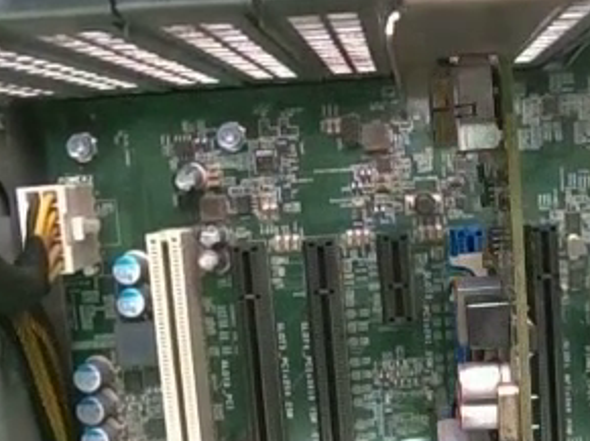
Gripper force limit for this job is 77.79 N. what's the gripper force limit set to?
77.79 N
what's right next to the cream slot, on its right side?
A long black expansion slot is just to the right of the cream one.
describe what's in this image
A close-up looking into a computer case at a green circuit board with several expansion slots, capacitors, a plugged-in power cable and an upright add-in card.
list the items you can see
A green circuit board, one cream and several black slots, capacitors, a white connector with yellow and black wires, an upright card and vented metal slot covers.
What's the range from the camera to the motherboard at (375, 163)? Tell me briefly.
Approximately 22.4 centimetres.
